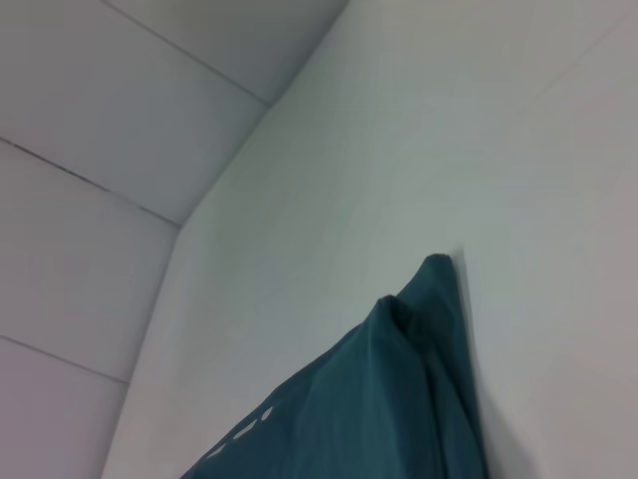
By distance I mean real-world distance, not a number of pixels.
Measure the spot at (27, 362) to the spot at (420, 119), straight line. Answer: about 79.6 cm
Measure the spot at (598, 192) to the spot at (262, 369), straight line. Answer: about 36.4 cm
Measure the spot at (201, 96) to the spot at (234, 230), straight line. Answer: about 29.6 cm
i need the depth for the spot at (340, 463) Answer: about 38.1 cm
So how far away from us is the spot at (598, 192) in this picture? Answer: about 30.8 cm
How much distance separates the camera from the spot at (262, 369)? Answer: about 57.6 cm
